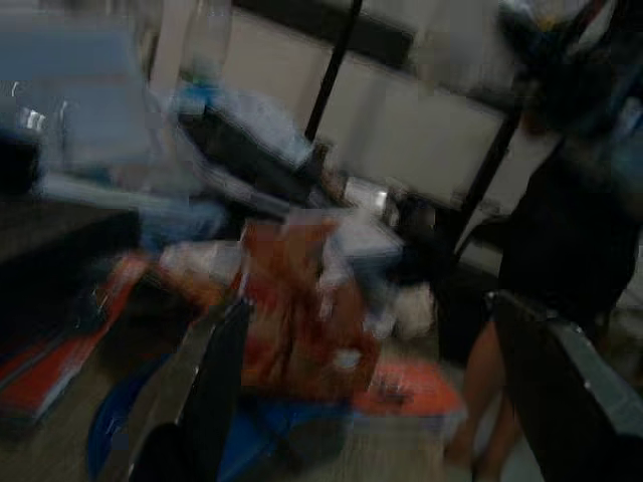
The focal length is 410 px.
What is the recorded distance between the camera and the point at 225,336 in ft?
0.291

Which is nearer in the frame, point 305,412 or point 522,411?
point 522,411

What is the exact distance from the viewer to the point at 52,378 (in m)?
0.205

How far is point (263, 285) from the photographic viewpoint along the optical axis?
8.27 inches

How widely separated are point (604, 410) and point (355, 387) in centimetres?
18.2

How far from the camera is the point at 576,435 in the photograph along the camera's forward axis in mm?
72

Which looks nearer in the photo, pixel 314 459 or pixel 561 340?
pixel 561 340

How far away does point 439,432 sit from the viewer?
0.913ft

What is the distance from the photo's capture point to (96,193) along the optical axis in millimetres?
274

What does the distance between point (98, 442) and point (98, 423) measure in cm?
1.1

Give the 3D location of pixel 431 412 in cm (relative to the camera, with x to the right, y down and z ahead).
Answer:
(7.1, 11.7, 28.0)

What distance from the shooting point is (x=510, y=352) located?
0.098 meters

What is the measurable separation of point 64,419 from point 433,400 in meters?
0.225

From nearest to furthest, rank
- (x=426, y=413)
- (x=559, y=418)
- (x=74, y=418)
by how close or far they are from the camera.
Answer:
1. (x=559, y=418)
2. (x=74, y=418)
3. (x=426, y=413)

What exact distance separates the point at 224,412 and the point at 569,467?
6.8 cm

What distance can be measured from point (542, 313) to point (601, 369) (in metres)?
0.017

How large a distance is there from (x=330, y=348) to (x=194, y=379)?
16.0 centimetres

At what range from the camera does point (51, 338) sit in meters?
0.225

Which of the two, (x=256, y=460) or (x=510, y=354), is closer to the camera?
(x=510, y=354)

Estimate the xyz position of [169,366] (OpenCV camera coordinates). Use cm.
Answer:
(-2.9, 2.3, 7.6)

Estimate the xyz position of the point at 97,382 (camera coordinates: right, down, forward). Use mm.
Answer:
(-125, 77, 221)

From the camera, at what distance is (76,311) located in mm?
243

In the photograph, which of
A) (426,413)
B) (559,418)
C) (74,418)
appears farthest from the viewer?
(426,413)
